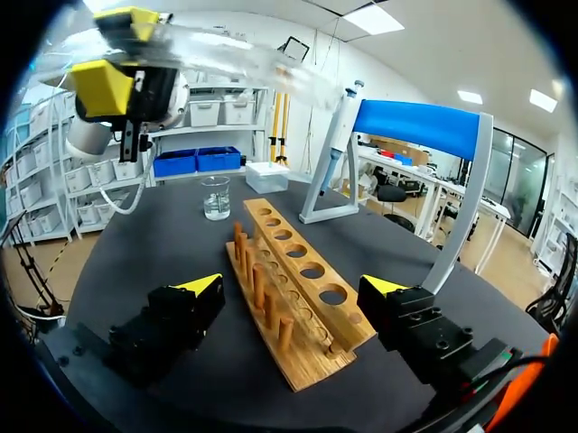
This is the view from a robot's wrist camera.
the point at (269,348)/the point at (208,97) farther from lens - the point at (208,97)
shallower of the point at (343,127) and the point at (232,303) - the point at (232,303)
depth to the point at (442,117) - 17.3 centimetres
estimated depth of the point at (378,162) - 181.4 centimetres
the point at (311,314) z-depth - 18.7 centimetres
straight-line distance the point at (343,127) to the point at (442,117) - 16.8 centimetres
